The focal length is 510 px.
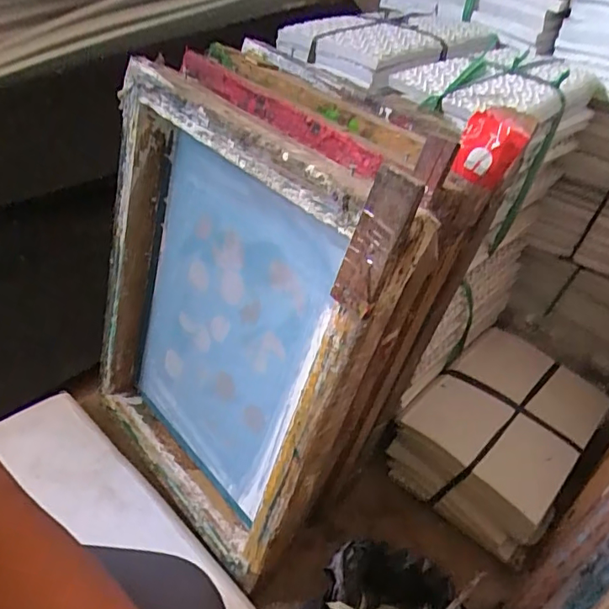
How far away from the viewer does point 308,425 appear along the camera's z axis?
44.0 cm

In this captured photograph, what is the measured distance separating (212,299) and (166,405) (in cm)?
19.3

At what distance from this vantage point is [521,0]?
22.78 inches

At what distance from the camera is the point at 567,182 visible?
66.2 cm

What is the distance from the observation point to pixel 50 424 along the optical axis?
2.123ft

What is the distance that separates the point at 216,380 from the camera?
1.906 feet

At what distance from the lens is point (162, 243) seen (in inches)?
23.38

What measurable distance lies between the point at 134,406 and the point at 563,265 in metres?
0.634

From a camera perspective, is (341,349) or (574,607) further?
(574,607)

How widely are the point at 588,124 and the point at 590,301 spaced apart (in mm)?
259

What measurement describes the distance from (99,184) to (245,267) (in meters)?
0.410

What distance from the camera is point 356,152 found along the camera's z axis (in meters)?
0.427

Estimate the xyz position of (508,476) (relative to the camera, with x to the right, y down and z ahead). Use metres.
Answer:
(0.243, 0.205, 0.608)

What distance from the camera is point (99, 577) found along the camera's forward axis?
0.352m

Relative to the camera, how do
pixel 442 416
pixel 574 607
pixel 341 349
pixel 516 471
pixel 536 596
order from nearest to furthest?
pixel 341 349 < pixel 574 607 < pixel 536 596 < pixel 516 471 < pixel 442 416

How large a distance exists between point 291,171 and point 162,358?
35.7 centimetres

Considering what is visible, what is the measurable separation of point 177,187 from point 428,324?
11.85 inches

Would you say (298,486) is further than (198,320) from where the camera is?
No

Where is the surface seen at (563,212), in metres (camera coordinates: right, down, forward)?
(0.346, -0.123, 0.685)

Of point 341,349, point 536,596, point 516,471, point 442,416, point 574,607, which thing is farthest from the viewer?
point 442,416

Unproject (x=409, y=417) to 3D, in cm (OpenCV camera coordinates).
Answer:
(14.0, 15.1, 68.2)

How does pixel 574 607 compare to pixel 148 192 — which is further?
pixel 148 192

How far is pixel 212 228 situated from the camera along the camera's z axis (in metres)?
0.536
